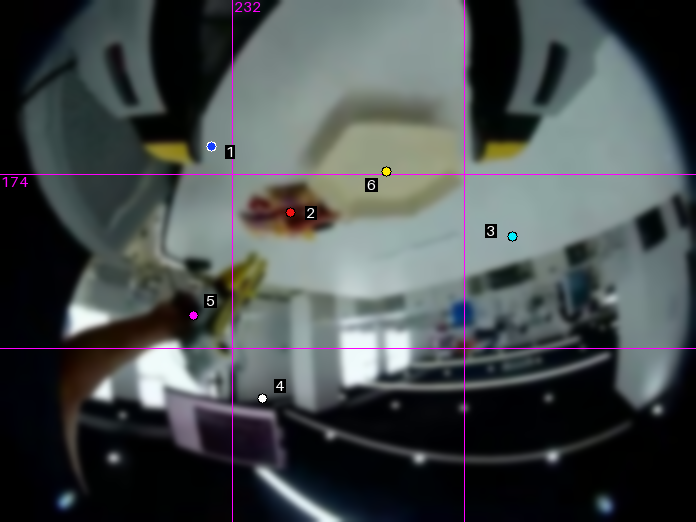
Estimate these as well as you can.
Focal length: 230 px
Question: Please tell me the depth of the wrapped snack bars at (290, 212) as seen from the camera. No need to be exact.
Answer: 40 cm

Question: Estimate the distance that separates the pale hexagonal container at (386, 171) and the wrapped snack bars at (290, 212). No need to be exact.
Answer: 18 cm

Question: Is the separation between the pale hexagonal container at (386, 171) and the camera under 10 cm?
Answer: No

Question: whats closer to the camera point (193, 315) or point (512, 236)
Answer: Point (193, 315)

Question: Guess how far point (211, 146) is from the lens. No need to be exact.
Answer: 24 cm

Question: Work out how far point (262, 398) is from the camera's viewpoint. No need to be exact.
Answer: 427 cm

